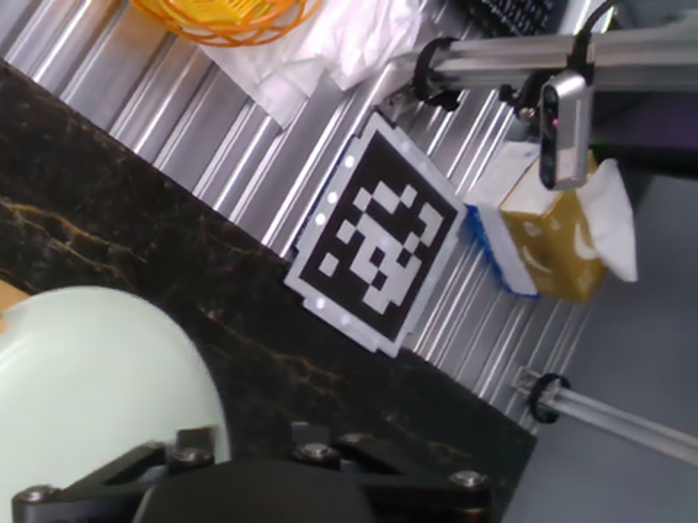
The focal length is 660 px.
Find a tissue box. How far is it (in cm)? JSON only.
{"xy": [544, 215], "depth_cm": 61.2}
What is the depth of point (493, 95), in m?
0.680
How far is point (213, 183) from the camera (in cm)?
49.9
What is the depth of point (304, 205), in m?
0.557
